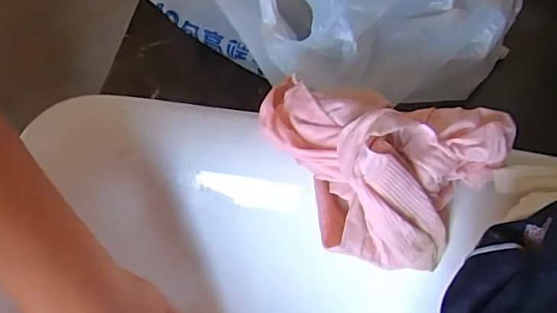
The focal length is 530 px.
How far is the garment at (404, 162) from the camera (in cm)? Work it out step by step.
Edges: (263, 131), (516, 131)
Actual size: about 15.0 cm
Apparent size = 516 - 263 = 253 px
Depth = focal length * actual size / apparent size = 530 * 15.0 / 253 = 31.4 cm
